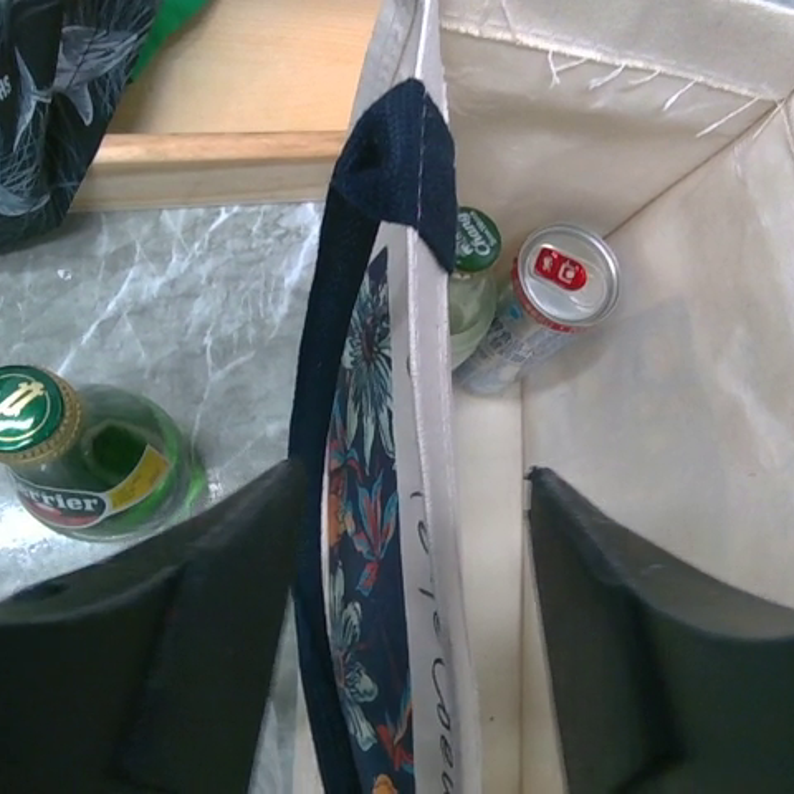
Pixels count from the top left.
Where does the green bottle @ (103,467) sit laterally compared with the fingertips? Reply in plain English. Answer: The side-to-side move that centers the gripper on the green bottle @ (103,467) is 0.113 m left.
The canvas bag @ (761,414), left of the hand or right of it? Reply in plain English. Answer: To grasp the canvas bag @ (761,414), the jaws have to slide right.
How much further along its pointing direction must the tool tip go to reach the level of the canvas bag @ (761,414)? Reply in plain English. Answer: The forward distance from the fingertips along the gripper's pointing direction to the canvas bag @ (761,414) is 0.073 m.
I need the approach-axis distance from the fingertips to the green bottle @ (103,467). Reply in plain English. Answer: Depth-wise, along the approach, the green bottle @ (103,467) lies in front of the fingers by 0.042 m.
